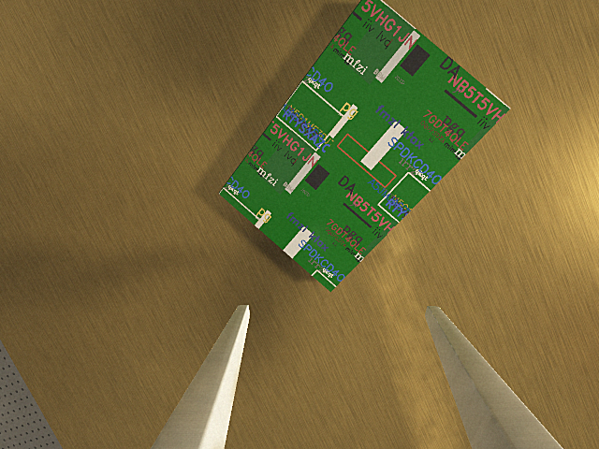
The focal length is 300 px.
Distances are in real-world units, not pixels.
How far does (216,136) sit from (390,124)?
14.5 cm

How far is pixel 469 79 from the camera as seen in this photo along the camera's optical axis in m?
0.20

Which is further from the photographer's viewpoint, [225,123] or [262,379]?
[262,379]

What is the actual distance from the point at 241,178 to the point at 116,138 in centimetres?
13.6

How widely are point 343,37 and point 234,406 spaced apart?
0.35m

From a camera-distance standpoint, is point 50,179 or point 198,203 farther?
point 50,179

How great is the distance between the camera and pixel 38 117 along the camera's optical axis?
0.29m

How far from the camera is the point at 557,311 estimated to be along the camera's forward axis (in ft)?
0.75

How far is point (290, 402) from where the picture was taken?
29.1cm

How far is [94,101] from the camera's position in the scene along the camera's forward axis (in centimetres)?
27.3

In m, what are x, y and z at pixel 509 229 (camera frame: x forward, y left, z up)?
(0.226, -0.161, -0.004)

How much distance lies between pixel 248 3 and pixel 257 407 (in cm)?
36.6

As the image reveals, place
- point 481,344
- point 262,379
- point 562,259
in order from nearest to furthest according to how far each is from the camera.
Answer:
point 562,259
point 481,344
point 262,379

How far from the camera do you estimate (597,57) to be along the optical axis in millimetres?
197

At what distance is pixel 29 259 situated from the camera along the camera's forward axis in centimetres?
32.1

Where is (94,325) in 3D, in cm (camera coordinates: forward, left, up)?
(32.0, 22.3, -10.9)

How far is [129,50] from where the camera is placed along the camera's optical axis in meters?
0.26
